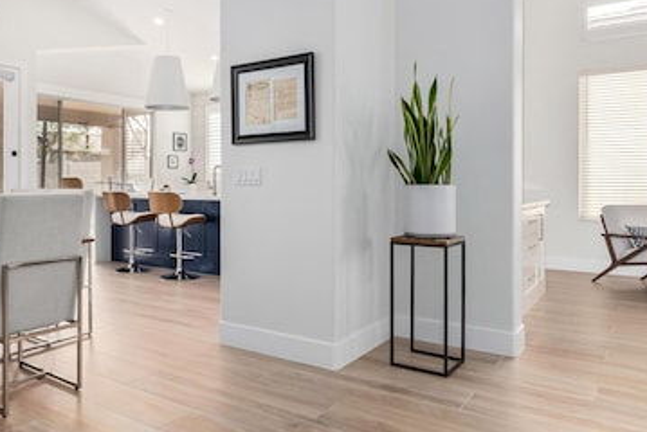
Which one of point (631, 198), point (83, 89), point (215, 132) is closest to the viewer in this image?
point (631, 198)

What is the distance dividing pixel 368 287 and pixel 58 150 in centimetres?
681

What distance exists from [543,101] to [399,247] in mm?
3708

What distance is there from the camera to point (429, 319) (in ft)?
11.8

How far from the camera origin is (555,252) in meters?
6.52

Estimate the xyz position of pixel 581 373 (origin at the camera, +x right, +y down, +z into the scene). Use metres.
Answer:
(1.31, 0.80, 3.16)

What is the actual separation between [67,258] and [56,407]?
66 cm

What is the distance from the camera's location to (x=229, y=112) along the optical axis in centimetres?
335

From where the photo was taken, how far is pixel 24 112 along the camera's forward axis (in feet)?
20.8

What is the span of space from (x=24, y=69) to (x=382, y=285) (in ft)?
17.2

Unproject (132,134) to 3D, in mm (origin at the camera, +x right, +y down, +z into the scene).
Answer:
(-3397, -1455, 9501)

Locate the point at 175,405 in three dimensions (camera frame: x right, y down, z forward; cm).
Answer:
(-67, 84, 251)

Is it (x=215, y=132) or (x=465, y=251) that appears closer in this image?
(x=465, y=251)

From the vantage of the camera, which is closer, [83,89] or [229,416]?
[229,416]

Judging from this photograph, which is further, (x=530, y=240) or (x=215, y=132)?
(x=215, y=132)

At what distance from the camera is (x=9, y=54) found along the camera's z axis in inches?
239

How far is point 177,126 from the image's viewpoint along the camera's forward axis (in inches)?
402

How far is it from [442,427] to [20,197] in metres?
1.99

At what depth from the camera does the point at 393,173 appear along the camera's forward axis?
366 cm

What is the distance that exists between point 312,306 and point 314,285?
0.12 metres

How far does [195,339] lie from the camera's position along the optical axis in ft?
11.5

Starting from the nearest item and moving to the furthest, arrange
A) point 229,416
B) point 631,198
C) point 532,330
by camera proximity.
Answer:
point 229,416 < point 532,330 < point 631,198

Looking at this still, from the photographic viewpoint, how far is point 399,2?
3.59 meters
